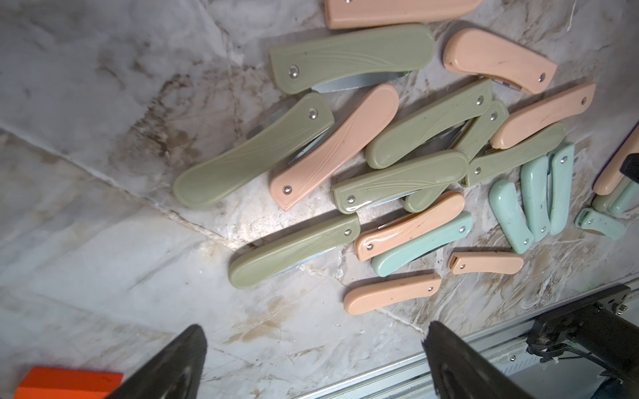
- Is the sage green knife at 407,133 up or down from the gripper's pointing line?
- up
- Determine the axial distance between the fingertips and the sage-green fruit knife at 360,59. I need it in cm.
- around 8.3 centimeters
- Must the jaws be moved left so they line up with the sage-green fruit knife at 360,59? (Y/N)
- N
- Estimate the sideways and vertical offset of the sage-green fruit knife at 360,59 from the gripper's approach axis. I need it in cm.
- 2.5 centimeters right, 10.1 centimeters up
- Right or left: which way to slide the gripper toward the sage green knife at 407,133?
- right
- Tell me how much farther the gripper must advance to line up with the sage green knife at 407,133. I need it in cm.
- around 8.9 centimeters
